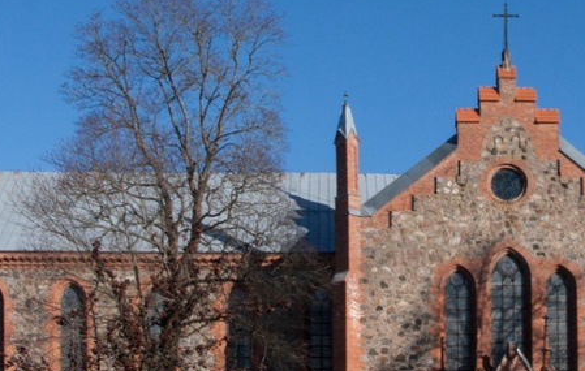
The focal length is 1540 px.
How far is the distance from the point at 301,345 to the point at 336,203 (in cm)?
424

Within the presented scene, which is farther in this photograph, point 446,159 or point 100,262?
point 446,159

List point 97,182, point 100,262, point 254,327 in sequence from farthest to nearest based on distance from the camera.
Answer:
point 97,182 > point 254,327 > point 100,262

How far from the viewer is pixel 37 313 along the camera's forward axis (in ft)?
154

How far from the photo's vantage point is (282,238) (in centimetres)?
4637

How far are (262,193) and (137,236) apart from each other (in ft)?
15.9

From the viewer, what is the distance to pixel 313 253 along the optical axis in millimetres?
45449

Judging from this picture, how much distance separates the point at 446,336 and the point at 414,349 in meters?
1.02

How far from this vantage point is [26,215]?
49.3 metres

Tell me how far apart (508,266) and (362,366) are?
515 centimetres

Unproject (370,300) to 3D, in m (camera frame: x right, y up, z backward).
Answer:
(2.24, -3.27, -44.39)

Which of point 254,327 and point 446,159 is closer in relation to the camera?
point 254,327

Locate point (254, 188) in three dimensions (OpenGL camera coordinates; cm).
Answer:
(-107, -7, -4384)

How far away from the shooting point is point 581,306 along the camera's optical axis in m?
44.4

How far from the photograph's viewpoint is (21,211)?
1957 inches

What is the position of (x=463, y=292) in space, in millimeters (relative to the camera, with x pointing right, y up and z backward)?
(4934, -3081, -44796)

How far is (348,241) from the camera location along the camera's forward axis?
44323mm

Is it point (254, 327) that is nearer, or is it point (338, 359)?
point (254, 327)

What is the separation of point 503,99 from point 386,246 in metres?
5.50

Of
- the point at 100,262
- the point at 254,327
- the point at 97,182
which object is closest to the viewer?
the point at 100,262

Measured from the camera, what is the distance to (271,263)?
45.7 m

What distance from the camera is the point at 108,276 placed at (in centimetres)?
2053

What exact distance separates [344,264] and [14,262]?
1040 cm
